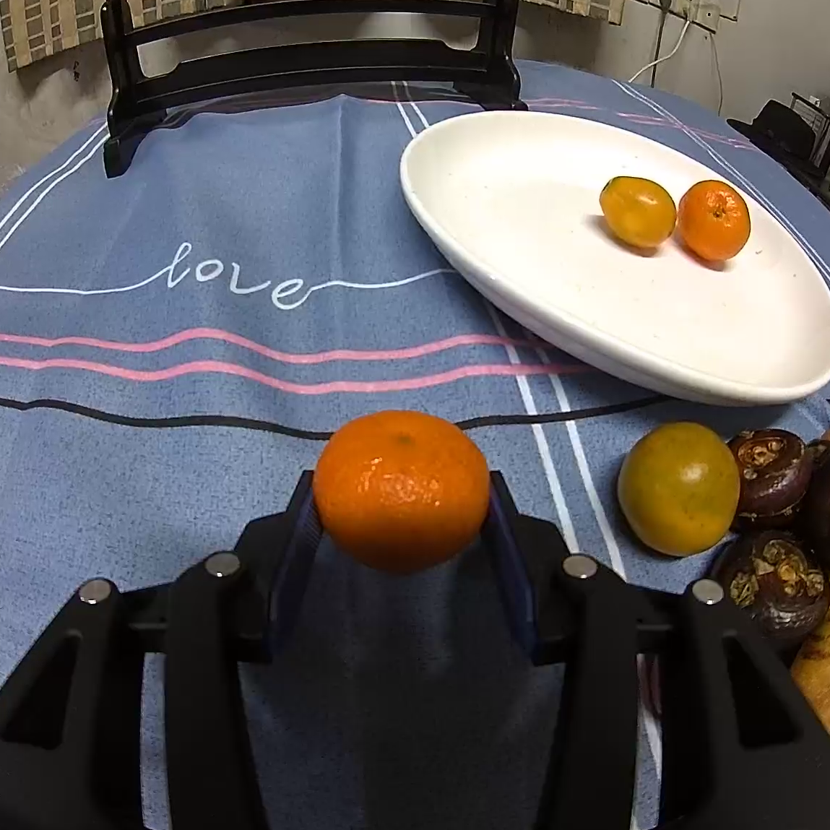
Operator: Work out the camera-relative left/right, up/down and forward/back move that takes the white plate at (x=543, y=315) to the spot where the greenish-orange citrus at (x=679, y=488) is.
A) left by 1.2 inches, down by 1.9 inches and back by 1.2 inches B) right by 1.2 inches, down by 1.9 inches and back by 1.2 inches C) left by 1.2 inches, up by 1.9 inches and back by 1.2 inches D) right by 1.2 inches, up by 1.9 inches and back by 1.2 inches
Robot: B
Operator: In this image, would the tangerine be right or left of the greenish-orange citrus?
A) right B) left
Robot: B
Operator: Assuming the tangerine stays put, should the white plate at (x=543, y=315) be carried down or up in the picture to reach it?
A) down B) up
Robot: A
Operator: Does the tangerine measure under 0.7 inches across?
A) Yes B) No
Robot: B
